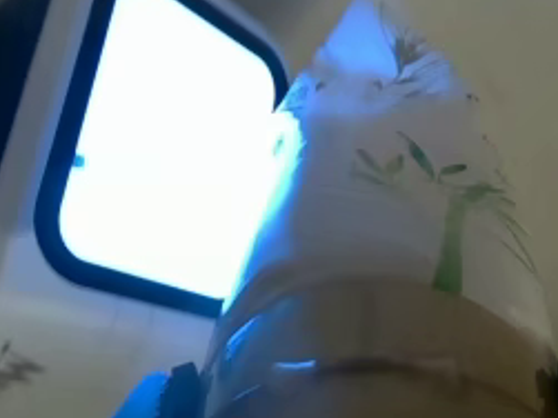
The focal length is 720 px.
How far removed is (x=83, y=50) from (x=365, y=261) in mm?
105

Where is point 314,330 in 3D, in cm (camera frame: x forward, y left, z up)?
(8.8, -0.5, -1.4)

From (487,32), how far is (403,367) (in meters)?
0.22

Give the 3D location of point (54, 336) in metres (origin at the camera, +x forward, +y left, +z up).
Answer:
(0.169, 0.049, -0.028)

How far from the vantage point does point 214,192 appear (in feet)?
0.66

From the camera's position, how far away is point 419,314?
87 mm

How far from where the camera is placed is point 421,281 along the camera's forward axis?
93 millimetres

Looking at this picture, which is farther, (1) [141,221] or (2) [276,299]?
(1) [141,221]

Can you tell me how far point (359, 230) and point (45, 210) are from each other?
8.7cm

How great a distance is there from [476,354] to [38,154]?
0.11 m

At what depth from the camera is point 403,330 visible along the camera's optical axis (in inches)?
3.33

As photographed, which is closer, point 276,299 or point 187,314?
point 276,299

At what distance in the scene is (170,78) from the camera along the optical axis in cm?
19.1

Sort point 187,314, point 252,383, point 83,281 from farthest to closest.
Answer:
point 187,314
point 83,281
point 252,383

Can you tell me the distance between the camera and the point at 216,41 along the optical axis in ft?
0.67

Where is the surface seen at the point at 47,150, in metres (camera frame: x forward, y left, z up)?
(0.164, 0.050, 0.013)

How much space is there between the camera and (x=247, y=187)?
0.689ft

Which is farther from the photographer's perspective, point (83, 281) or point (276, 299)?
point (83, 281)

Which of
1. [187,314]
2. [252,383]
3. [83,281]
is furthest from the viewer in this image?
[187,314]

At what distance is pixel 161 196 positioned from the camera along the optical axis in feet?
0.62

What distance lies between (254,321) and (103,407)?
0.389 feet

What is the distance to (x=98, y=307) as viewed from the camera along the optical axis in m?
0.17

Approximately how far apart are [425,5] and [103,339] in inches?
6.51
